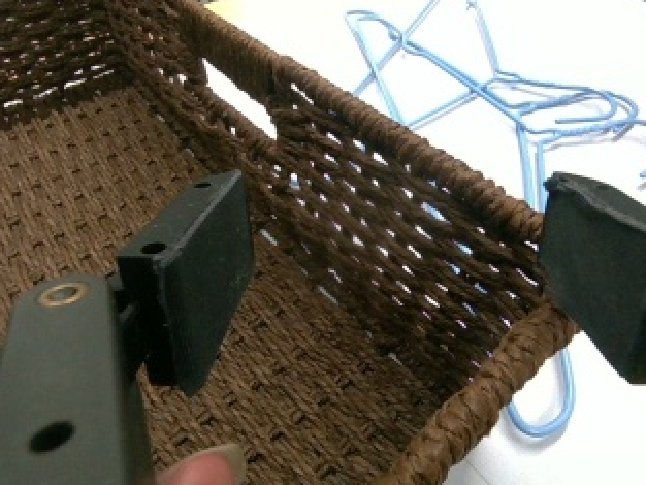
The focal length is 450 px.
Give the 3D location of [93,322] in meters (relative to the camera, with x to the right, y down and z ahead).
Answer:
(-0.032, 0.012, 0.067)

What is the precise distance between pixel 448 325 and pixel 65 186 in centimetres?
25.8

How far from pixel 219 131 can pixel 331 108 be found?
10.7cm

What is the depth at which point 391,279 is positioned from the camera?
0.605 ft

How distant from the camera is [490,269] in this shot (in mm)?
138

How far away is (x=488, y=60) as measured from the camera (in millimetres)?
405

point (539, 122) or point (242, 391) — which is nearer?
point (242, 391)

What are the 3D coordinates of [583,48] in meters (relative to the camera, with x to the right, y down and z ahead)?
(0.259, -0.194, 0.421)

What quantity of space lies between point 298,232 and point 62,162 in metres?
0.18

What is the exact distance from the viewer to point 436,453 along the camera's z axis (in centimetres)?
8.1

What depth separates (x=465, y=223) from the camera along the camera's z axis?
138 mm

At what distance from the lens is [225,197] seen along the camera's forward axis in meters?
0.10

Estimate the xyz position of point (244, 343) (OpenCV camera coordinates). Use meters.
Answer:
(-0.038, 0.050, 0.224)

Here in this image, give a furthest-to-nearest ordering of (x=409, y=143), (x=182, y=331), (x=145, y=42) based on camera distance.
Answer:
(x=145, y=42)
(x=409, y=143)
(x=182, y=331)

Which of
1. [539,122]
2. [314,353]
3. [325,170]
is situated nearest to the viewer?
[325,170]

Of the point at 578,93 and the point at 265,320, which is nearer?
the point at 265,320

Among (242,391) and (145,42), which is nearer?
(242,391)

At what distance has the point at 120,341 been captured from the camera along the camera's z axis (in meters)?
0.07

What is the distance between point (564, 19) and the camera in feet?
1.51

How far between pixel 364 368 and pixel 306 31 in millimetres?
357

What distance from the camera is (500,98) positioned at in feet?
1.19

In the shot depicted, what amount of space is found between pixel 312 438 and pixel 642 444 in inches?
5.83

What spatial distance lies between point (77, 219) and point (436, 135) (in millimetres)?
248
